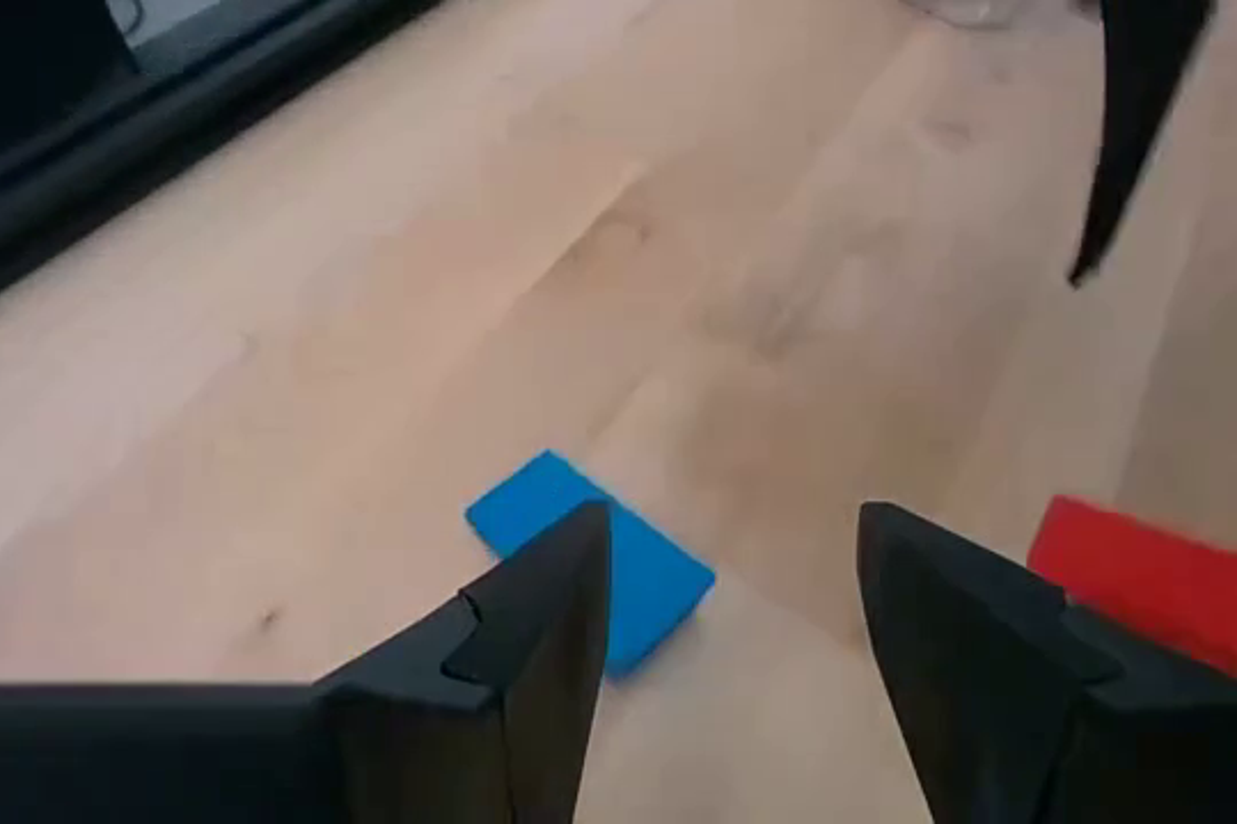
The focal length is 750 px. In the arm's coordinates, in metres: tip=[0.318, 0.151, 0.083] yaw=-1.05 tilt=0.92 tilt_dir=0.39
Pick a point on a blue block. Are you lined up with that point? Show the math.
Blue block: at (663, 582)
Spot straight below the gripper: (648, 683)
Error right in the image ≈ 0.000 m
Error up in the image ≈ 0.017 m
Image right, in the arm's axes = (cos(yaw), sin(yaw)) = (cos(-1.05), sin(-1.05)) = (0.498, -0.867)
Image up, in the arm's axes = (-sin(yaw), cos(yaw)) = (0.867, 0.498)
Move = error right × image right + error up × image up = 0.000 × (0.498, -0.867) + 0.017 × (0.867, 0.498) = (0.015, 0.008) m
Target = tip + move = (0.318, 0.151) + (0.015, 0.008) = (0.333, 0.159) m
Length of the move = √(0.015² + 0.008²) = 0.017 m
Lined up (within 0.02 m)? 0.017 < 0.02, so yes
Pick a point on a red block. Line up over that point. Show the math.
Red block: at (1217, 605)
Spot straight below the gripper: (648, 683)
Error right in the image ≈ 0.149 m
Error up in the image ≈ 0.021 m
Image right, in the arm's axes = (cos(yaw), sin(yaw)) = (cos(-1.05), sin(-1.05)) = (0.498, -0.867)
Image up, in the arm's axes = (-sin(yaw), cos(yaw)) = (0.867, 0.498)
Move = error right × image right + error up × image up = 0.149 × (0.498, -0.867) + 0.021 × (0.867, 0.498) = (0.092, -0.119) m
Target = tip + move = (0.318, 0.151) + (0.092, -0.119) = (0.410, 0.032) m
Length of the move = √(0.092² + (-0.119)²) = 0.150 m
Lined up before moving (within 0.02 m)? 0.150 ≥ 0.02, so no
